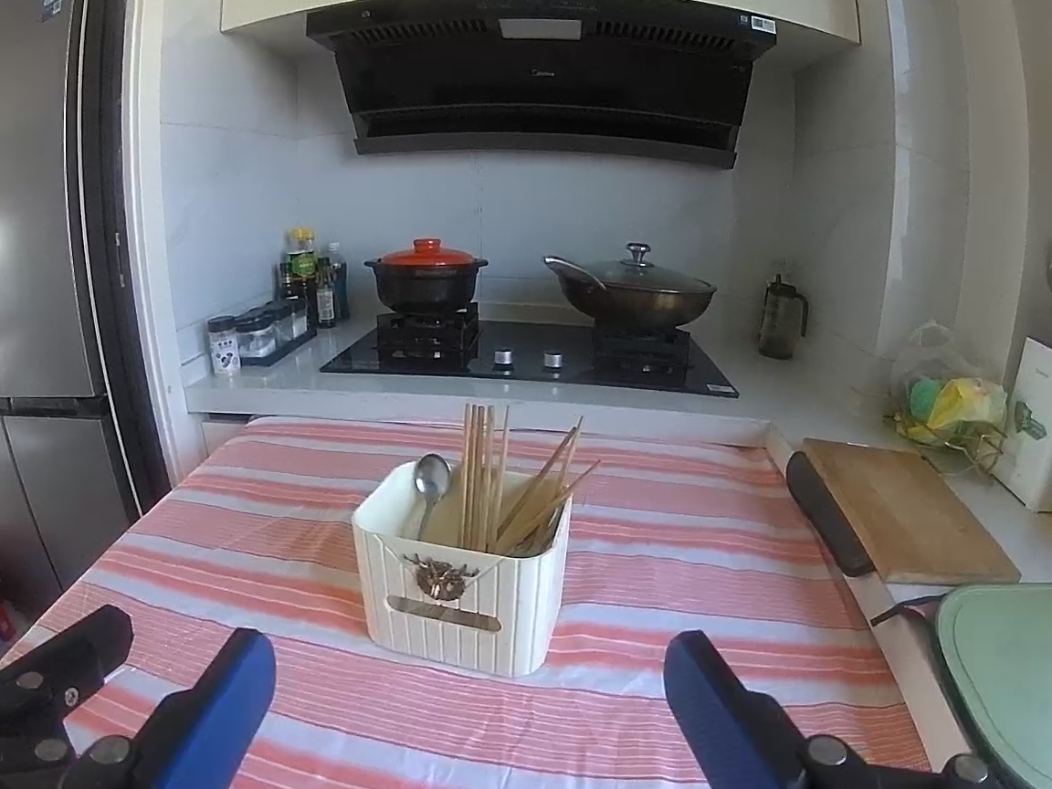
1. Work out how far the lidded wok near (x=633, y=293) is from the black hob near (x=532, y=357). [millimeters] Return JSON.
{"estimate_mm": 233}
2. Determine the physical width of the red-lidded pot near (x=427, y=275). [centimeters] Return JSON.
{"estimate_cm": 21}
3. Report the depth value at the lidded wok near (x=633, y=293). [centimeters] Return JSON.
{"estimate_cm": 92}
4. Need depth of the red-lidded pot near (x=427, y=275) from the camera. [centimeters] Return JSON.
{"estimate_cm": 103}
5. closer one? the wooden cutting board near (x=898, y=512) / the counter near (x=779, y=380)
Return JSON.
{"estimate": "wooden cutting board"}
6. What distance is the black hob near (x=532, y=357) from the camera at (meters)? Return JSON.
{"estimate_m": 1.05}
